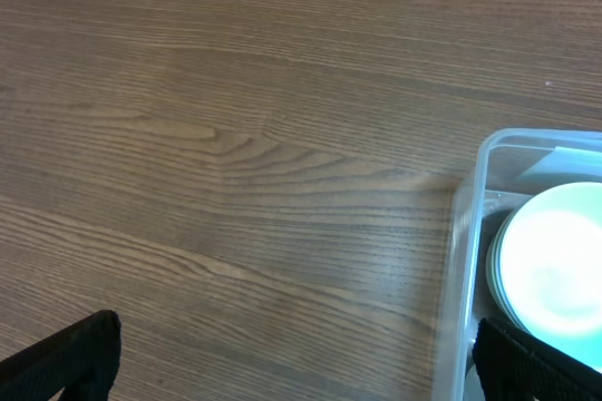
Q1. distance gripper fingertips→the container at x=534, y=160 in millimeters? Just the number.
A1. 233

